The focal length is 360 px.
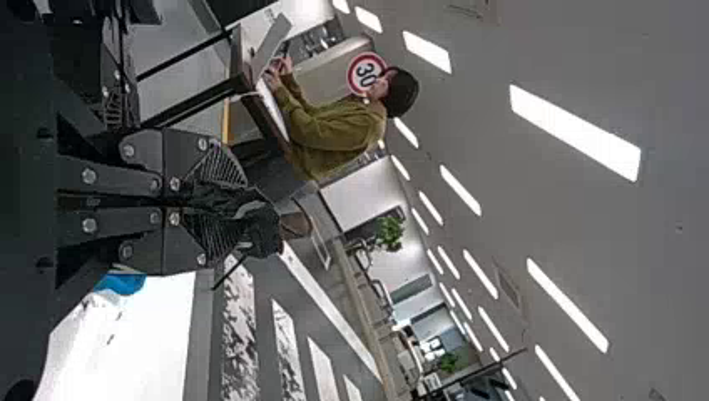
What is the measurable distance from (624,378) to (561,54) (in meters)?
3.33

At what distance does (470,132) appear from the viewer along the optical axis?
4710 mm

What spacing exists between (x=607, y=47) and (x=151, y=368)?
8.628ft

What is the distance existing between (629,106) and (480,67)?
5.991 feet

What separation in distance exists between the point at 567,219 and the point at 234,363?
3078 mm

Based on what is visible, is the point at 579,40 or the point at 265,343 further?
the point at 265,343

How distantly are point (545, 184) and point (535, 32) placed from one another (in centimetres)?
146.5

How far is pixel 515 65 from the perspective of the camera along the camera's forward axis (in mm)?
3115

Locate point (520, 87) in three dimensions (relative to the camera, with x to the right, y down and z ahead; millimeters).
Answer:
(1344, -932, 3023)

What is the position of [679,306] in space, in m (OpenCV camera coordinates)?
(2.202, 0.744, 2.484)

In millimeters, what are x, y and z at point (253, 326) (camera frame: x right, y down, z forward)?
(-783, 938, 2653)

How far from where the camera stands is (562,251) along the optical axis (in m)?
3.76

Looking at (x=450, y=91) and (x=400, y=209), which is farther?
(x=400, y=209)

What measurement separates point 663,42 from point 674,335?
2.15 metres

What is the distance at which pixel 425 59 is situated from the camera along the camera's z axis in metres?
5.09

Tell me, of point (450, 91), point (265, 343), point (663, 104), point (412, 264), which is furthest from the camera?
point (412, 264)

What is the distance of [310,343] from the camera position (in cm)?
373.2

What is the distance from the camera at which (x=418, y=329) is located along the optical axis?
969.3 centimetres

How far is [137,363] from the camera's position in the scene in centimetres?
47.4

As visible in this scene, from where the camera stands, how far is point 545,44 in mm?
2616

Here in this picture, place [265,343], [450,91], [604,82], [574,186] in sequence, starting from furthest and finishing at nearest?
[450,91]
[574,186]
[265,343]
[604,82]

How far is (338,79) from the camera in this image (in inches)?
265.99

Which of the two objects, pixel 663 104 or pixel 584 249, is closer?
pixel 663 104
